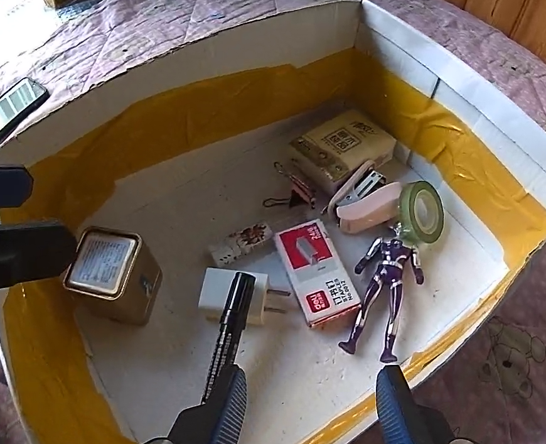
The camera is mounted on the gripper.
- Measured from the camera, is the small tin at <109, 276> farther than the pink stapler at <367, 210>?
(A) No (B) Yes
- (A)
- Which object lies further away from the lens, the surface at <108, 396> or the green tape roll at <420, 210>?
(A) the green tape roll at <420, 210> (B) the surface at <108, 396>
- (A)
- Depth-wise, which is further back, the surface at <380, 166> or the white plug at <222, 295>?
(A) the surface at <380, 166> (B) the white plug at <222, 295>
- (A)
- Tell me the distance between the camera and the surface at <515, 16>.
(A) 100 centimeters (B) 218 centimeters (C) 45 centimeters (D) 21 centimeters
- (C)
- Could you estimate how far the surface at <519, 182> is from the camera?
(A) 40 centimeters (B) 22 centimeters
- (B)
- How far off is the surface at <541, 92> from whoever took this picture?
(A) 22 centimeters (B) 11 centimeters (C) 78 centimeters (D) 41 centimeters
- (D)
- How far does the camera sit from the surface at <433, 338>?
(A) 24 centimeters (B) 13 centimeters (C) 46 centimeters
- (A)
